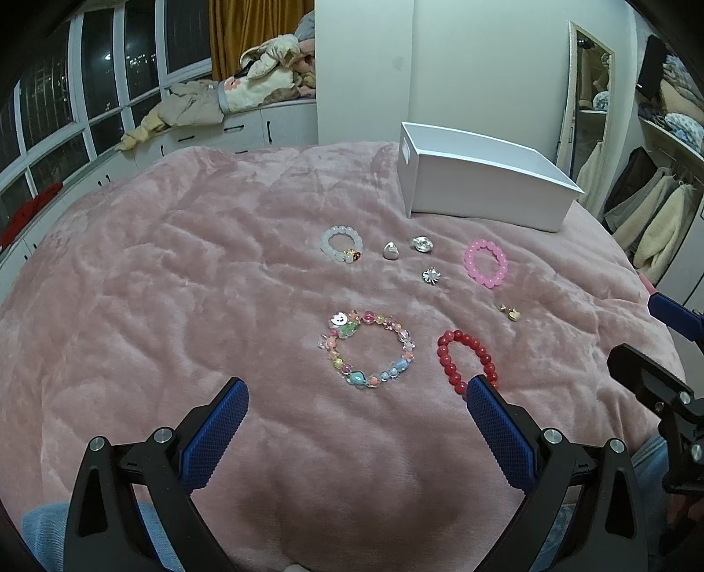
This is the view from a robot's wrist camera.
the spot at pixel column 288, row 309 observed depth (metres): 0.255
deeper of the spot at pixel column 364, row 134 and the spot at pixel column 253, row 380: spot at pixel column 364, row 134
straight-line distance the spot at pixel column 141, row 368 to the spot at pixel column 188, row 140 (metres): 1.707
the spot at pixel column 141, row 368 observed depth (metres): 0.193
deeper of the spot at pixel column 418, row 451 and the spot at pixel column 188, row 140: spot at pixel column 188, row 140
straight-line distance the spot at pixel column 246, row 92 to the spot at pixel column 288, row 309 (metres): 1.471
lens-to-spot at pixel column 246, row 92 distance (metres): 1.033
